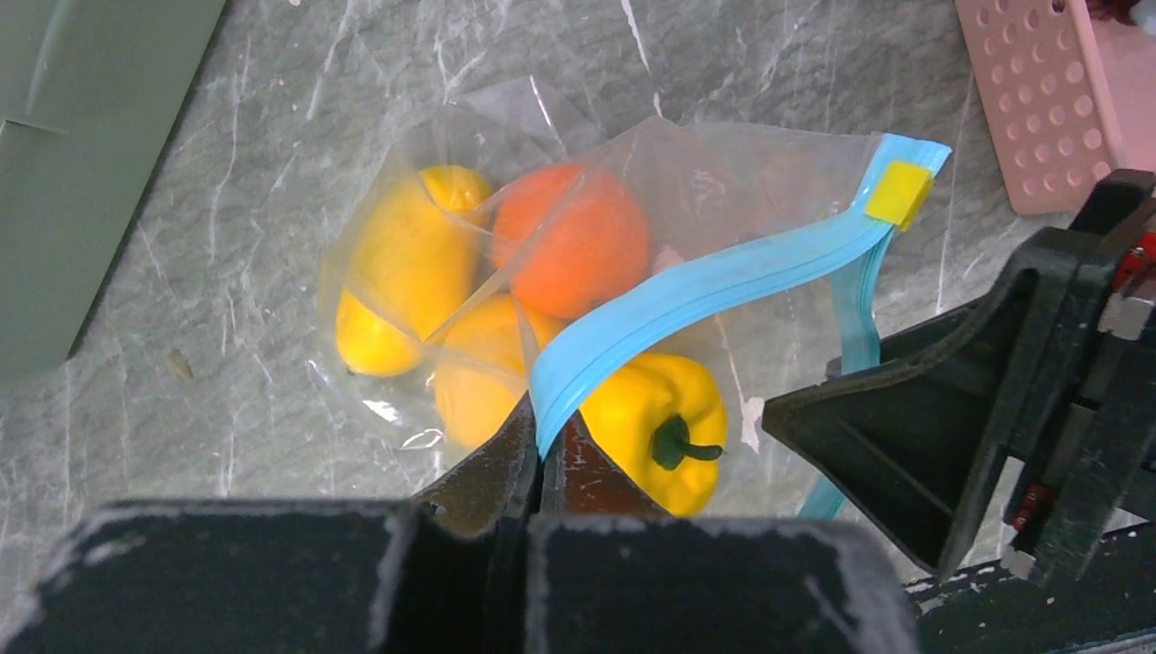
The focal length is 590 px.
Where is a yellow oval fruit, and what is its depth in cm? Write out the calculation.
Position in the image: (415, 252)
Edges: (379, 375), (445, 166)
Span in the image = √((445 − 379)² + (375 − 166)²) = 219 px
Physical span ≈ 11.9 cm
Depth = focal length × physical span / span in the image = 590 × 11.9 / 219 = 32.1 cm
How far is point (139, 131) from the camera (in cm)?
30.9
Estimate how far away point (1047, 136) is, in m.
0.275
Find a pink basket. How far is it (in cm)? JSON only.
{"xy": [1065, 64], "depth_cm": 25.0}
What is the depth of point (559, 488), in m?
0.085
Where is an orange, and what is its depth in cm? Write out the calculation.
Position in the image: (571, 200)
Edges: (514, 266), (637, 201)
Span in the image = √((637 − 514)² + (266 − 201)²) = 139 px
Physical span ≈ 7.3 cm
Depth = focal length × physical span / span in the image = 590 × 7.3 / 139 = 31.0 cm
